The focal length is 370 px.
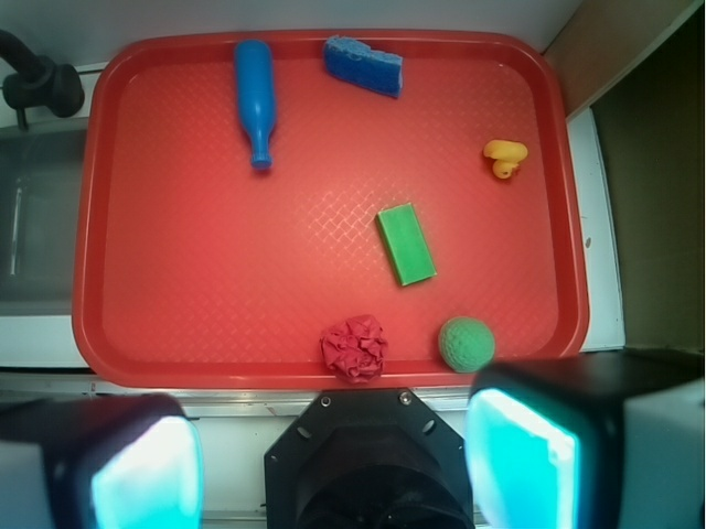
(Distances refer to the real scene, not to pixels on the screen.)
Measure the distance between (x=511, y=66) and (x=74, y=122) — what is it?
1.379 ft

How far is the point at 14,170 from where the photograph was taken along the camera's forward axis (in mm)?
332

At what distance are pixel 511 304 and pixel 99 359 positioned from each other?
0.34 metres

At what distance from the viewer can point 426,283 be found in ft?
0.98

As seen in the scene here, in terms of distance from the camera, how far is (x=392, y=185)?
0.31 meters

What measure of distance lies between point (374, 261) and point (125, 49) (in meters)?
0.30

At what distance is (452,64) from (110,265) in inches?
13.74

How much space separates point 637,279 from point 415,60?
0.28 meters

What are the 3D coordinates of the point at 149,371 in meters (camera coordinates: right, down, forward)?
(-0.146, 0.080, 0.279)

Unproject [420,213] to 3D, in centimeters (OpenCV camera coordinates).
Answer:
(7.2, -4.8, 30.5)

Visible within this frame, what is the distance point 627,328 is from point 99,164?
49.1cm

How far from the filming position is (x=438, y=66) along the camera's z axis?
12.68 inches

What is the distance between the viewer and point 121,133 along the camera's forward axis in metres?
0.31

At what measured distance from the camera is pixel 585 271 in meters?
0.29

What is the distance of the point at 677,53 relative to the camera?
0.23 meters

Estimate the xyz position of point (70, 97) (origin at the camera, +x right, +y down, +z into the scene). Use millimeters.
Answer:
(-252, -164, 322)

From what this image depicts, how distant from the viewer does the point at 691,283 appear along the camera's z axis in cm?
24.9

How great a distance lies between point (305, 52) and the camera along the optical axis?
1.039ft
